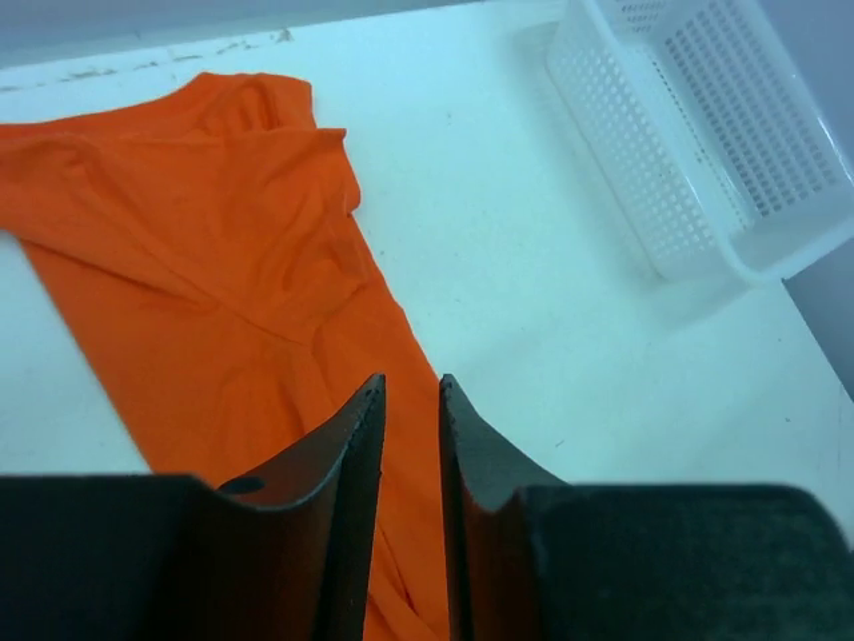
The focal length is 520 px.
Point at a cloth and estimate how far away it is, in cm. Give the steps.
Pixel: (184, 227)
Opposite edges: (123, 419), (403, 314)
Size in the image = √((403 - 123)² + (419 - 314)²) = 299 px
True size ≈ 19.8 cm
Depth = focal length × true size / size in the image = 520 × 19.8 / 299 = 34.4 cm
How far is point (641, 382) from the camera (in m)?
0.49
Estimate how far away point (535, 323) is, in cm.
45.8
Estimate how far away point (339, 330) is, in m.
0.38
